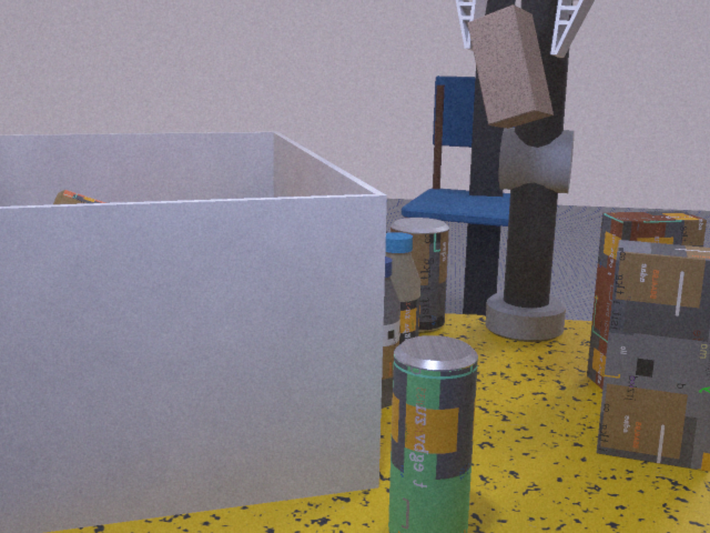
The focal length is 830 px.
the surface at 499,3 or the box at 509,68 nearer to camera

box at 509,68

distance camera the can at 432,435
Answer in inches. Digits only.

20.1

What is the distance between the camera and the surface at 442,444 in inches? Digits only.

20.2

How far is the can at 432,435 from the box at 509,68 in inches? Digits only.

10.1

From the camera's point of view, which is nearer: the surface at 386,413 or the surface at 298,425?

surface at 298,425

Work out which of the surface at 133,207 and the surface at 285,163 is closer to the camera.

surface at 133,207

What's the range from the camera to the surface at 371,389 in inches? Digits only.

23.4

